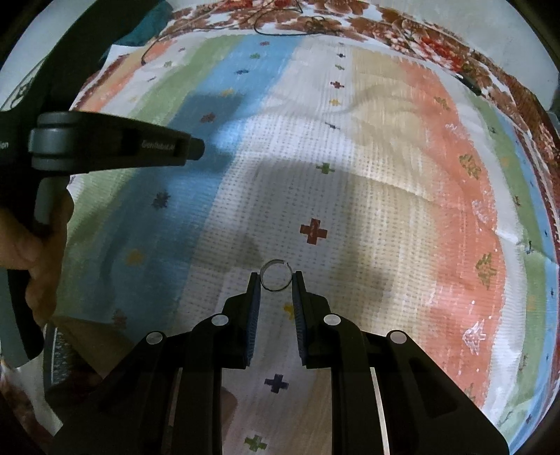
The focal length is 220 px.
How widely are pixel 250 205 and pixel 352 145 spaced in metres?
0.11

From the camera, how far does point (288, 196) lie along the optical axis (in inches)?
6.76

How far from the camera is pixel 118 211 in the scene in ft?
0.58

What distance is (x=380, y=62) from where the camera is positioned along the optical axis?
28.2 centimetres

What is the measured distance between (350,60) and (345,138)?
0.23m

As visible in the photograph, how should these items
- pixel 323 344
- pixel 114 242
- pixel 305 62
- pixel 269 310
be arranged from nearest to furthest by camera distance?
1. pixel 323 344
2. pixel 269 310
3. pixel 114 242
4. pixel 305 62

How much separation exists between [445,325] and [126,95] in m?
0.56

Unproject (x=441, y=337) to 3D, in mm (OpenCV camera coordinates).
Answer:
(136, 91, 125)

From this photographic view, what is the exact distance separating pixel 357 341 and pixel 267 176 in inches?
5.82

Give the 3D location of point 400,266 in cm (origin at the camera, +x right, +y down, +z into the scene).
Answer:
(9.4, 2.9, 14.8)

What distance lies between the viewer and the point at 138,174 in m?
0.19

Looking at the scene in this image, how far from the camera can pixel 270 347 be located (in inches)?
5.15

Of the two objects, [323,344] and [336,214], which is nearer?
[323,344]

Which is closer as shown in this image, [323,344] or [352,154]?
[323,344]

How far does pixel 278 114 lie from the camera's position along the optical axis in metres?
0.21

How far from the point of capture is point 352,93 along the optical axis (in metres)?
0.23

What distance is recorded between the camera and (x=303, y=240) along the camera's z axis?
15.8cm

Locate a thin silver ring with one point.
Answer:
[275, 275]
